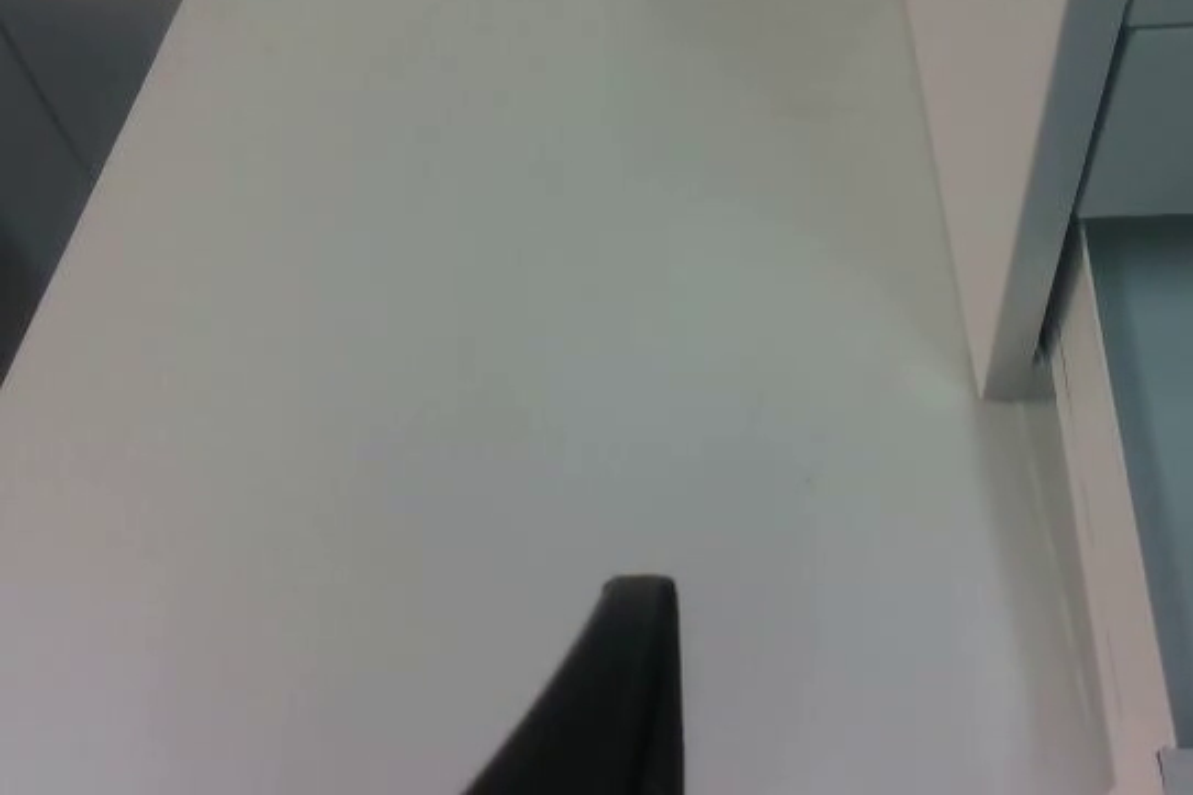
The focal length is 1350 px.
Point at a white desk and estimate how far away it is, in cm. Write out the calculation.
Position in the image: (487, 291)
Opposite edges: (27, 335), (960, 335)
Size in pixels = 960 - 27 = 933 px
Actual size ≈ 34.9 cm
Depth = focal length * actual size / size in pixels = 1350 * 34.9 / 933 = 50.5 cm
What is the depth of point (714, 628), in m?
0.429
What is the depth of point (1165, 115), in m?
0.372
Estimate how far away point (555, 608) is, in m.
0.435
